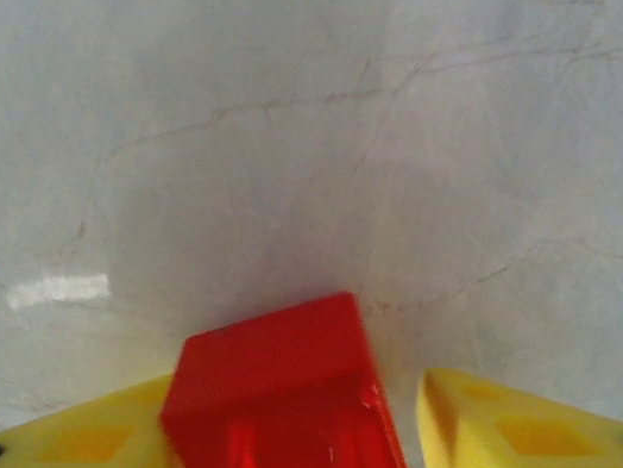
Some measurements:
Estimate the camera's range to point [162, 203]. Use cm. I'd say 7.8 cm.
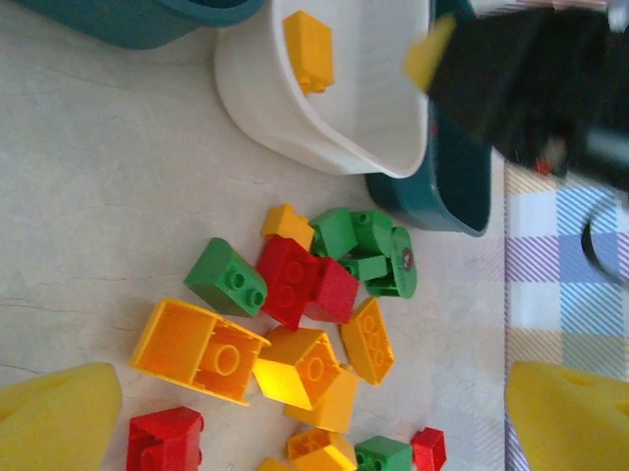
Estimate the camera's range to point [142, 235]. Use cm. I'd say 18.7 cm.
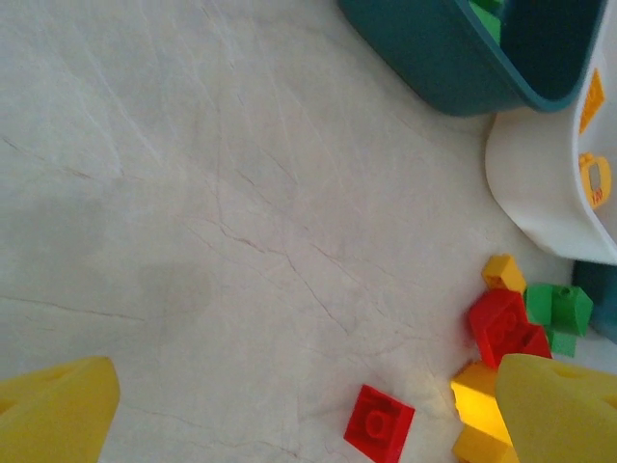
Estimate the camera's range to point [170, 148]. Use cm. I'd say 15.8 cm.
